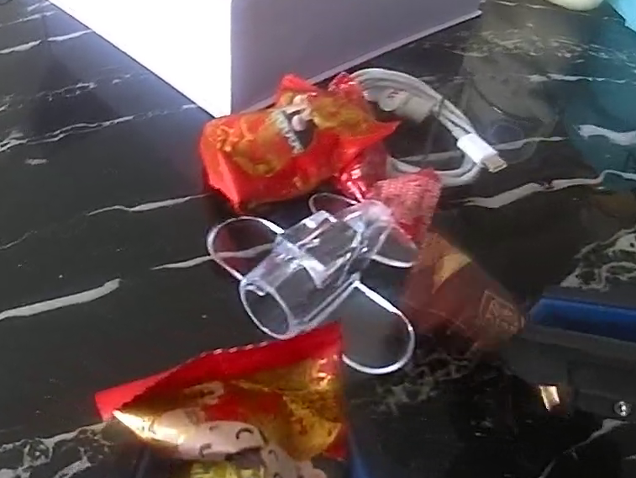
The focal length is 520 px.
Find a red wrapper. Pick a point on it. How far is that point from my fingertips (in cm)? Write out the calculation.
Where the fingertips would meet: at (252, 416), depth ~ 13.1 cm
Red wrapper: at (277, 153), depth ~ 16.6 cm
Forward = object depth - fingertip depth = 16.6 - 13.1 = 3.5 cm
Right of the fingertips ~ 0.8 cm
Down from the fingertips ~ -7.7 cm
Distance = sqrt(forward**2 + right**2 + down**2) = sqrt(3.5**2 + 0.8**2 + (-7.7)**2) = 8.5 cm
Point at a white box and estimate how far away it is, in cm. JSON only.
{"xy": [197, 13], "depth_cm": 18.5}
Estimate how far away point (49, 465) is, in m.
0.135
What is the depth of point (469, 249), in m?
0.182
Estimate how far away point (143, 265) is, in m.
0.174
